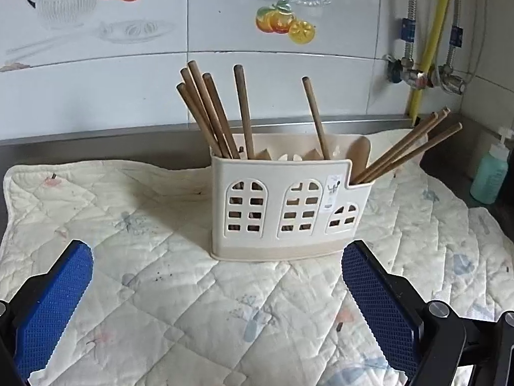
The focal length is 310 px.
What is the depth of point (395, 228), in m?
0.410
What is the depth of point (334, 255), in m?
0.370
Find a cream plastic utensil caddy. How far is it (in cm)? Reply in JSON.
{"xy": [291, 208], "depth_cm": 33.2}
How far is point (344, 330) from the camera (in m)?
0.266
